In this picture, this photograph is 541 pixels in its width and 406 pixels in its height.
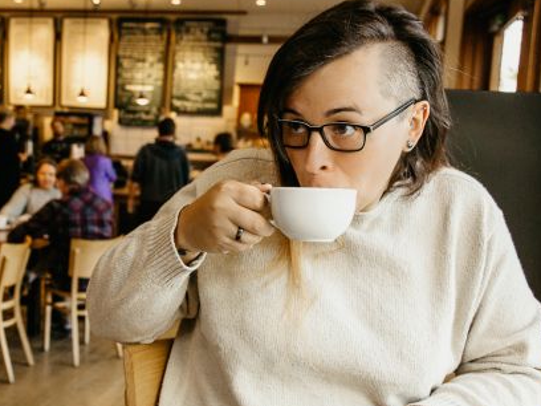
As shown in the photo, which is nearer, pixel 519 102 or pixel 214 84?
pixel 519 102

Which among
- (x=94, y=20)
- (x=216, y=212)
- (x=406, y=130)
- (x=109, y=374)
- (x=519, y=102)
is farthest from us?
(x=94, y=20)

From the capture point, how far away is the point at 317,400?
107 cm

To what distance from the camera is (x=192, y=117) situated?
32.5ft

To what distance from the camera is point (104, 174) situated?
655 centimetres

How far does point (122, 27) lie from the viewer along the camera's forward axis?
31.4 feet

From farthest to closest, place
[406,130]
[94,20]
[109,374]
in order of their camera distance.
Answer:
1. [94,20]
2. [109,374]
3. [406,130]

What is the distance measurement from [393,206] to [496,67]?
3209 mm

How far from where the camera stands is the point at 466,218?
114 centimetres

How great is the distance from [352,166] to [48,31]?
9.62 metres

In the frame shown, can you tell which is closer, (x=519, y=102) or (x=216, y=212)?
(x=216, y=212)

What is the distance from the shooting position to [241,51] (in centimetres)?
990

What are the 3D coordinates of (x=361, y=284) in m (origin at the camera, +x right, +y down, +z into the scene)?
(0.15, 0.14, 1.11)

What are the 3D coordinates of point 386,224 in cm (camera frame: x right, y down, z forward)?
(20, 4, 115)

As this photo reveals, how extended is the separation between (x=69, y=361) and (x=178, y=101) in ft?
20.4

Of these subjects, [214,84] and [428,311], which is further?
[214,84]

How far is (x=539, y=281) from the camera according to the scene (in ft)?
5.81

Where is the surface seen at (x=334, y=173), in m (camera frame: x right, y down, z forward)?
(0.10, -0.05, 1.02)

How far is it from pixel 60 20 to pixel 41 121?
1.57 m

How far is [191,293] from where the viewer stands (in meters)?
1.15

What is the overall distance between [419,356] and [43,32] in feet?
32.0

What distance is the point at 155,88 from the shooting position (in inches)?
380

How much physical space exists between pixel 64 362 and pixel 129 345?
3.19m
